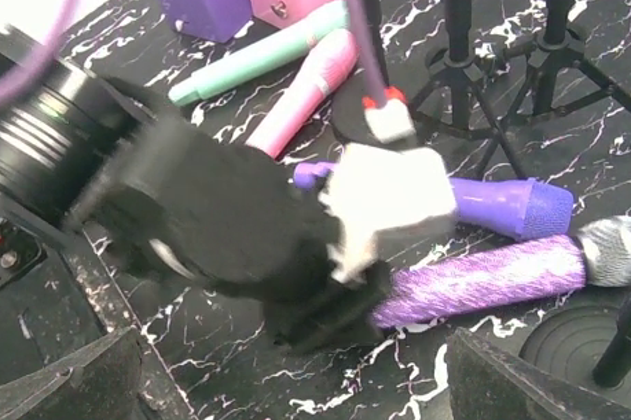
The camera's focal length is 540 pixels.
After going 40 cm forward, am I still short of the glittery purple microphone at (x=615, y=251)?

No.

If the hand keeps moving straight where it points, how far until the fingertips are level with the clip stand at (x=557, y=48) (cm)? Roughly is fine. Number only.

29

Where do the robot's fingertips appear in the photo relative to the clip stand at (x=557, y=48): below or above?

Below.

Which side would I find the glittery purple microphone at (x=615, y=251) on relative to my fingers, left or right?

right

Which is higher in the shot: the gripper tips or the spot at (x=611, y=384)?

The gripper tips.

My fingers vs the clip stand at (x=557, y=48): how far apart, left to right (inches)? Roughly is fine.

8 right

